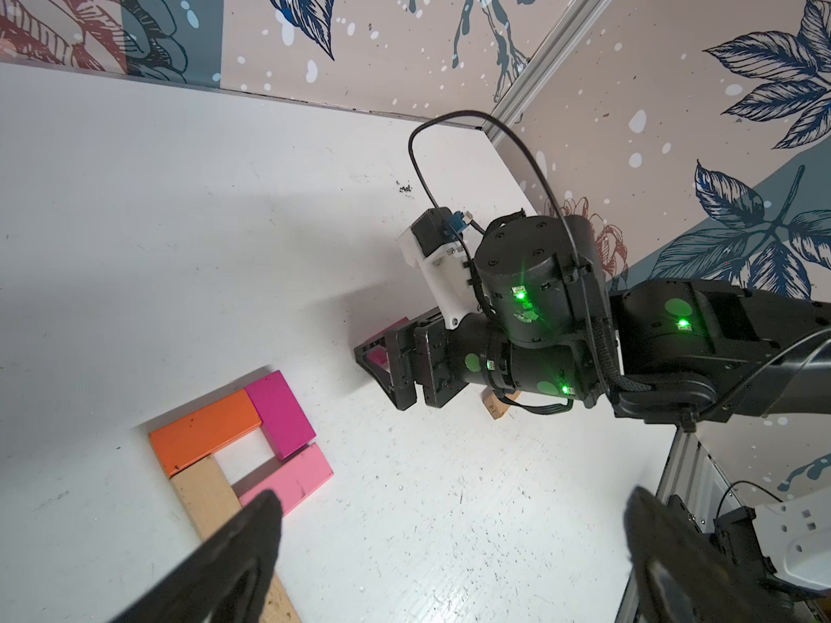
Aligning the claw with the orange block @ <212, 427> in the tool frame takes 17cm left and 9cm down.
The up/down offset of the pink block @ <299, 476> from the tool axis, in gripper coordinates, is 14cm down.
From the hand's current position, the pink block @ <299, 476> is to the left.
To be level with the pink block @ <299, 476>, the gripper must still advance 12cm.
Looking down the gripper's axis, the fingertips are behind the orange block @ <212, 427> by 12cm.
